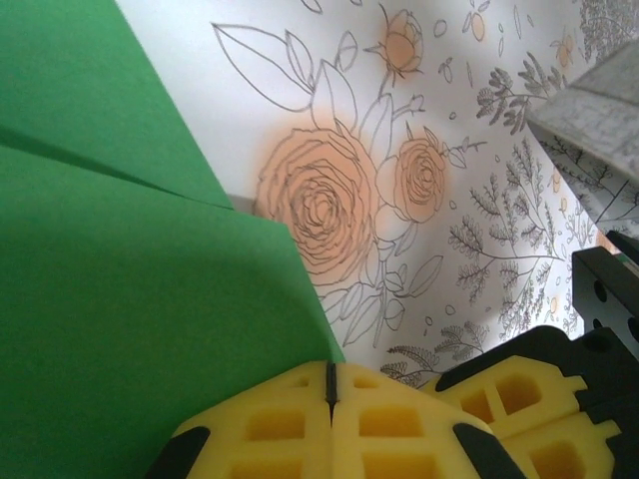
What depth would a depth sensor at the camera report for the spot at pixel (356, 56)?
roughly 9.9 centimetres
Quick one: depth of the spot at pixel (417, 199)?
roughly 12.0 centimetres
depth from camera for the spot at pixel (279, 213)
roughly 8.7 centimetres
depth of the spot at pixel (214, 418)
roughly 6.6 centimetres
Estimate the true distance between the spot at pixel (359, 201) and the spot at pixel (214, 418).
roughly 6.2 centimetres
